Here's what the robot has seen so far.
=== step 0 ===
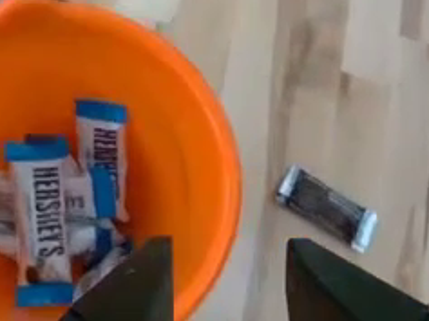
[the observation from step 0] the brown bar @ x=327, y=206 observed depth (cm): 42.6
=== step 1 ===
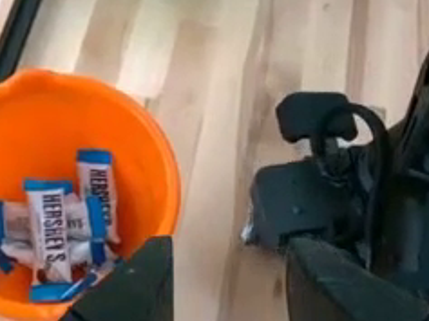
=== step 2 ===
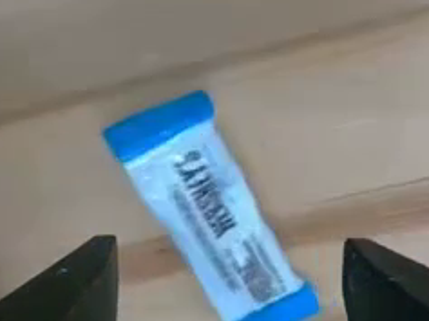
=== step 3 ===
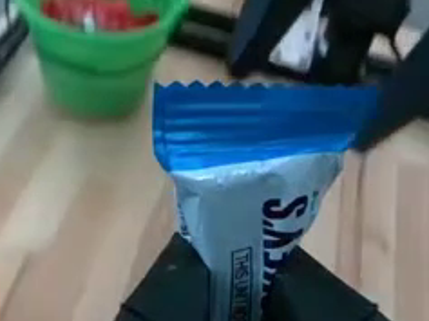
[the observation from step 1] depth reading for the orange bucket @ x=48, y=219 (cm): 43.6
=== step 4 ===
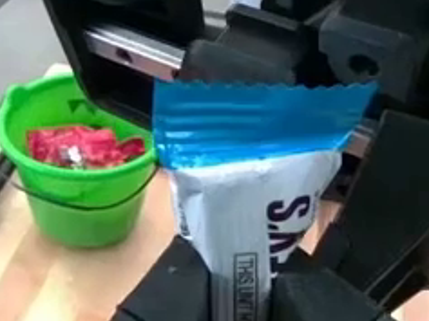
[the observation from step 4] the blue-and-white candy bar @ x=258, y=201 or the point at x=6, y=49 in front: blue-and-white candy bar @ x=258, y=201
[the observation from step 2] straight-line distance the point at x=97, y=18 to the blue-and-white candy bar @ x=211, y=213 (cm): 7.3
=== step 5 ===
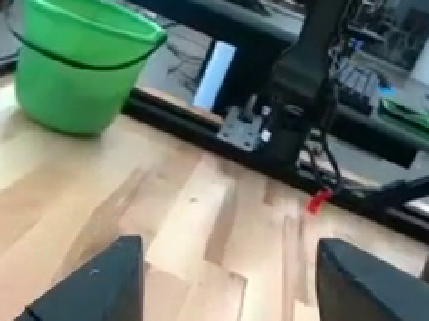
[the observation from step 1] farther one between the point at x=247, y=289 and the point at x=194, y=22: point at x=194, y=22
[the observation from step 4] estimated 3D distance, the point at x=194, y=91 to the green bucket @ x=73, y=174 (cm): 43.6
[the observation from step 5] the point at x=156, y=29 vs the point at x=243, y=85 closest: point at x=156, y=29
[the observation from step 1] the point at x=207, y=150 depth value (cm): 55.2
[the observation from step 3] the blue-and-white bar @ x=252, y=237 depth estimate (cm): 9.0
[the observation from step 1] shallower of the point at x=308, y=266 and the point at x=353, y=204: point at x=308, y=266
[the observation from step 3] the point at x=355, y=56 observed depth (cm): 70.9
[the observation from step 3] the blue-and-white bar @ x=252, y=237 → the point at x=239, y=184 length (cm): 0.9
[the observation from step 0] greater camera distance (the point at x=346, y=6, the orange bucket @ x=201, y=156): point at x=346, y=6
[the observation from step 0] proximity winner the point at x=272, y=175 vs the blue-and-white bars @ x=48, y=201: blue-and-white bars @ x=48, y=201
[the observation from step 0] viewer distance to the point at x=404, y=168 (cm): 45.9
